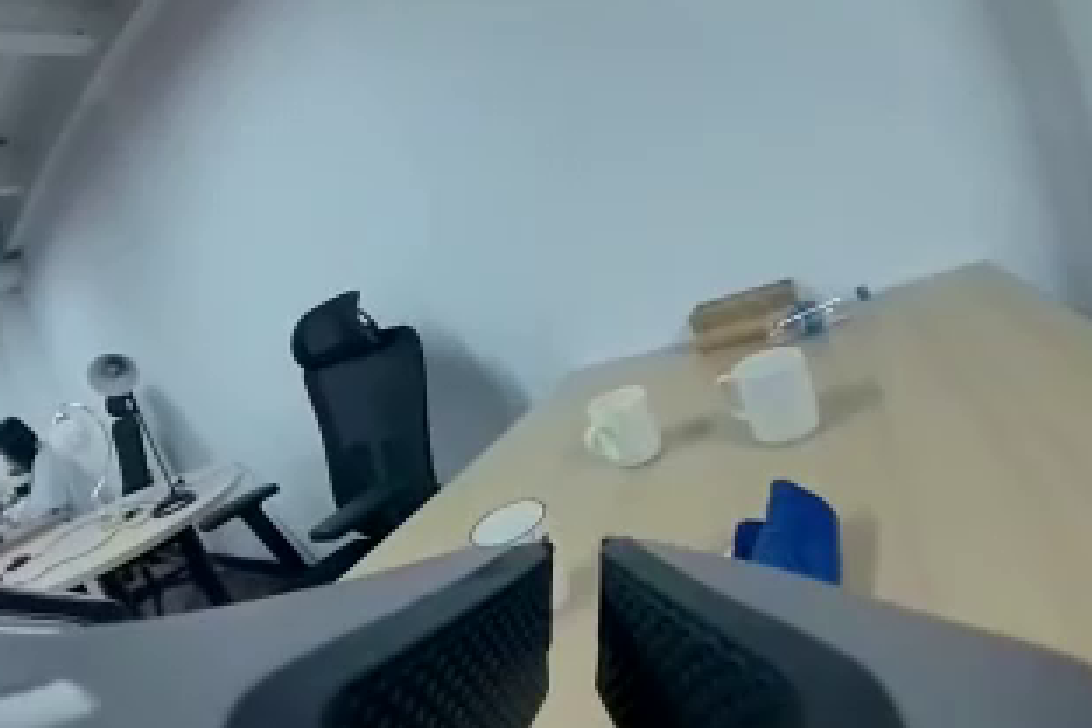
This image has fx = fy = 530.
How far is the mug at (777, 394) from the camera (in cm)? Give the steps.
Physical span ~ 10.5 cm
Edge pixels: (732, 410), (815, 382)
Span in pixels = sqrt((815 - 732)**2 + (410 - 382)**2) = 88 px
Depth = focal length * physical span / span in pixels = 530 * 10.5 / 88 = 63.2 cm
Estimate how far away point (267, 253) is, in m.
1.714
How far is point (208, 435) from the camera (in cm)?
217.4
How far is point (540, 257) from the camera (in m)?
1.332
